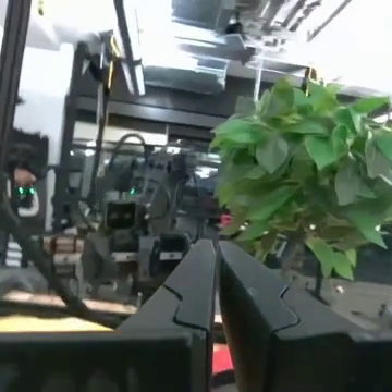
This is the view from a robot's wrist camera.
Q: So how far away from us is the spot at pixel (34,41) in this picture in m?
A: About 3.76 metres.
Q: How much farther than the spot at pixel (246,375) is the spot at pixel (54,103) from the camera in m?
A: About 3.79 metres.
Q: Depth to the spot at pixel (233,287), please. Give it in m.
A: About 0.08 metres.
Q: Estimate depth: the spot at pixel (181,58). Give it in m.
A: About 4.38 metres.
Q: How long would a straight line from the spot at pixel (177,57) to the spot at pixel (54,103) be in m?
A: About 1.58 metres.
